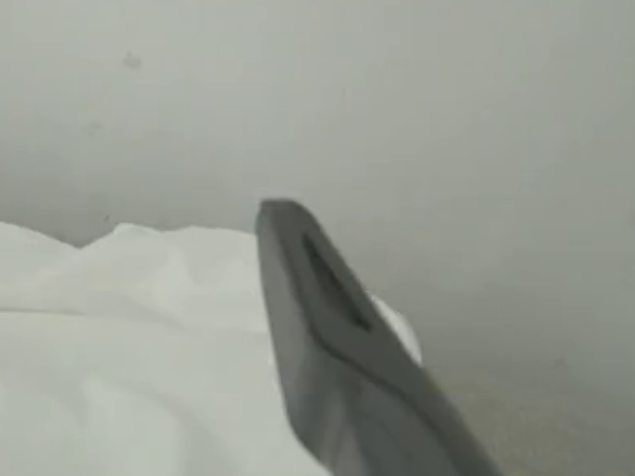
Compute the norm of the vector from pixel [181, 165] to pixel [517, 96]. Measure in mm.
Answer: I get 178 millimetres.
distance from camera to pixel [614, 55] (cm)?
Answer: Pixel [614, 55] sits about 40.1 centimetres away.
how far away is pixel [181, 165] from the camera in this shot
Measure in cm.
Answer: 45.6 centimetres, roughly.
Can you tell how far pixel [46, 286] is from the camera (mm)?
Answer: Maybe 288 millimetres.
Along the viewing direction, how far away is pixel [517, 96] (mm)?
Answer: Roughly 416 millimetres.
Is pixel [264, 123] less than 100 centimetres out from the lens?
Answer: Yes
